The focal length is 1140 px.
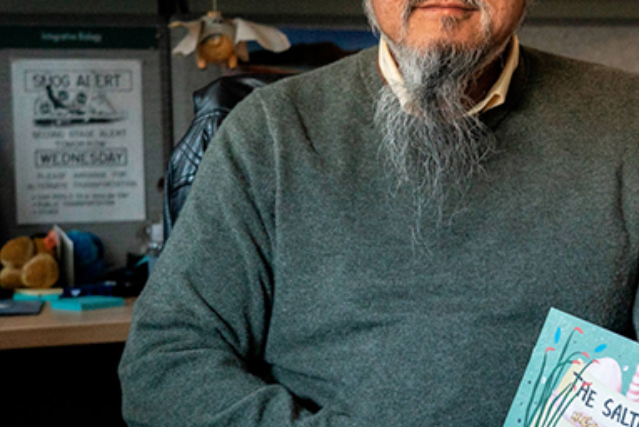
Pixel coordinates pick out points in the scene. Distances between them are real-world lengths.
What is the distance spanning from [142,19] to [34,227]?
46 centimetres

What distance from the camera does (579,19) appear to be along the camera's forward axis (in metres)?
2.42

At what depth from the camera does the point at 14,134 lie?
227cm

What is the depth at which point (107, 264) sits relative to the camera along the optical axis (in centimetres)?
229

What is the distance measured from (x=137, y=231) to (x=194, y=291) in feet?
3.44

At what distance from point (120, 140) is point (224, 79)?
28.2 inches

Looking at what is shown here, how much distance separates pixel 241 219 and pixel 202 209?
0.17 ft

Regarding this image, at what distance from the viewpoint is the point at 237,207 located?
52.0 inches

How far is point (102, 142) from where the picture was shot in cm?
230

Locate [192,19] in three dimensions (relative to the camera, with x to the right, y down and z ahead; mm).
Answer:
(-248, -385, 2298)

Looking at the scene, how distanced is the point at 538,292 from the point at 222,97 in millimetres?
570

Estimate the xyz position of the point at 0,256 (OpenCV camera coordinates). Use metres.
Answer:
(-0.56, 0.08, 2.12)

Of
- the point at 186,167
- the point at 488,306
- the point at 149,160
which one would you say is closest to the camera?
the point at 488,306

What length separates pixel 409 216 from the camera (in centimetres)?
130

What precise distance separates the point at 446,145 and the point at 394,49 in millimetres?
144

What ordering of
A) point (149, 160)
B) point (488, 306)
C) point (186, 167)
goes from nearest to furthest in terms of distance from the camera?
point (488, 306)
point (186, 167)
point (149, 160)

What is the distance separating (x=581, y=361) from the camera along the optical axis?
1094 mm

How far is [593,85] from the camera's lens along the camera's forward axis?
4.63 ft

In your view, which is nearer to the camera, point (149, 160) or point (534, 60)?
point (534, 60)

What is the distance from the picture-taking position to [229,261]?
131cm

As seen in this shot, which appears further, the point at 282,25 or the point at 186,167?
the point at 282,25

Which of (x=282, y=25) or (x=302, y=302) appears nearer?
(x=302, y=302)

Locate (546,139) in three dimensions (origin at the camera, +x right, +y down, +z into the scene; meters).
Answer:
(0.27, -0.09, 1.36)
